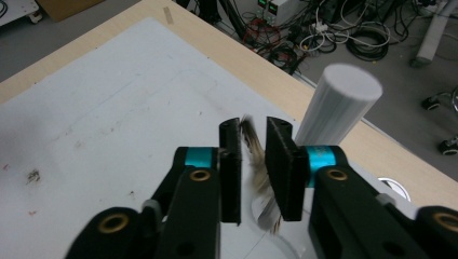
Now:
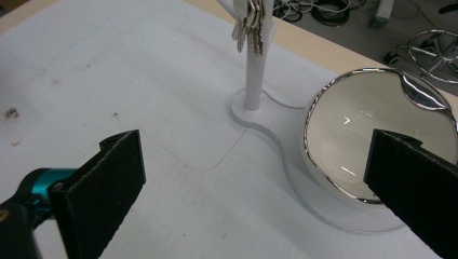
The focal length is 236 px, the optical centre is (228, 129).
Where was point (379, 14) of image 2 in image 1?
[421, 54]
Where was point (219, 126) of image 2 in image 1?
[237, 225]
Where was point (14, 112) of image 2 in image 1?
[36, 175]
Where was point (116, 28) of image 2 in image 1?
[143, 88]
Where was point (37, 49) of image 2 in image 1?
[67, 103]
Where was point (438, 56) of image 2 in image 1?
out of view
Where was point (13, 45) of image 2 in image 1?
[46, 97]
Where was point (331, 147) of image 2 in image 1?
out of view
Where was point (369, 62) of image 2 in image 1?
[412, 162]
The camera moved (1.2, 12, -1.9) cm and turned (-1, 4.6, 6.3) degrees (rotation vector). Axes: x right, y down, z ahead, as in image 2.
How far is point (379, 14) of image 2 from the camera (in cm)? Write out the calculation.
In image 1: (421, 54)
Lens distortion: small
Corrected for the turn = (421, 54) rotated by (1, -4.6, -6.3) degrees = (383, 35)
Disparity in y = 35 - 14 = 21 px
Pixels from centre = 35 - 129 = -94 px
Depth = (focal length * move down - pixels from centre * move ahead) / disparity = (236 * 12 - (-94) * (-1.9)) / 21 = (2832 - 178.6) / 21 = 2653.4 / 21 = 126.4 cm
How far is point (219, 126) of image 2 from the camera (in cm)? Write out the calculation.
In image 1: (237, 225)
Lens distortion: small
Corrected for the turn = (237, 225) rotated by (1, -4.6, -6.3) degrees = (228, 220)
Disparity in y = 220 - 126 = 94 px
Pixels from centre = 220 - 129 = 91 px
Depth = (focal length * move down - pixels from centre * move ahead) / disparity = (236 * 12 - 91 * (-1.9)) / 94 = (2832 - (-172.9)) / 94 = 3004.9 / 94 = 32.0 cm
